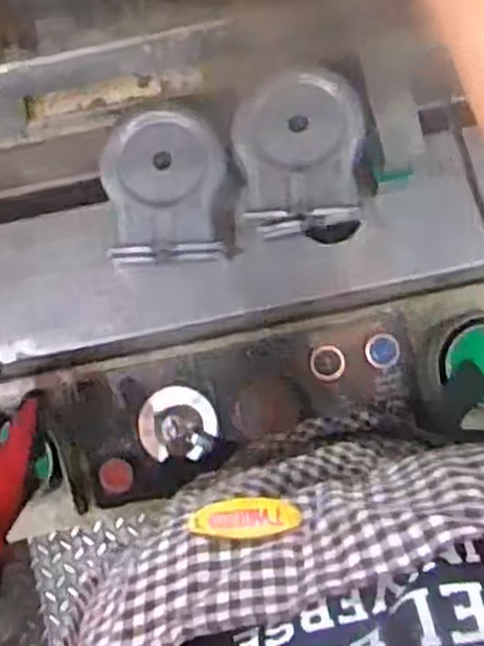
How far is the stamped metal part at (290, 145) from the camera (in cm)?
60.6
